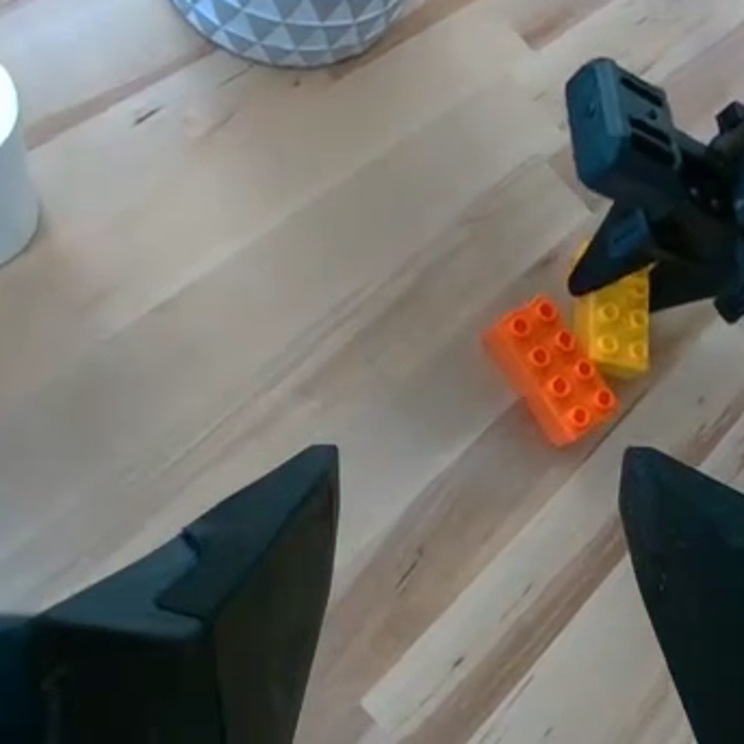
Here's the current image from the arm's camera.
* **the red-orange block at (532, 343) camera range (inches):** 12.7
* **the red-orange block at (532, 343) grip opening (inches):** 1.3
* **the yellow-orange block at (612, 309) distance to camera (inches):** 12.9
